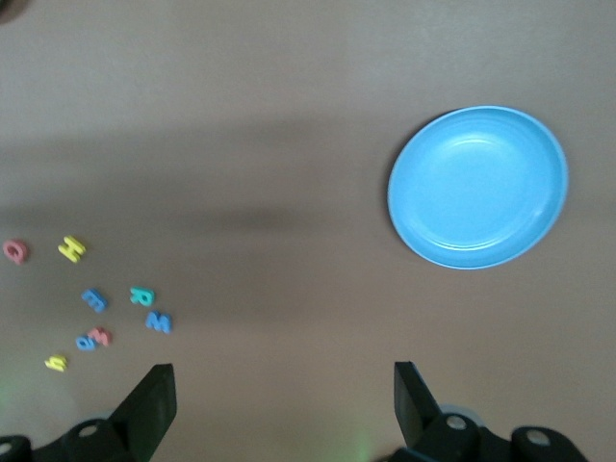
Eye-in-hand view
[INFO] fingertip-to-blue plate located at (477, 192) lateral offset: 8.6 in right
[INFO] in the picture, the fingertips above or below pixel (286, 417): above
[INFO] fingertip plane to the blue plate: 11.6 in
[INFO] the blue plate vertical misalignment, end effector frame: 3.0 in up
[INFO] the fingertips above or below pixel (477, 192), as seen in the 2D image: below
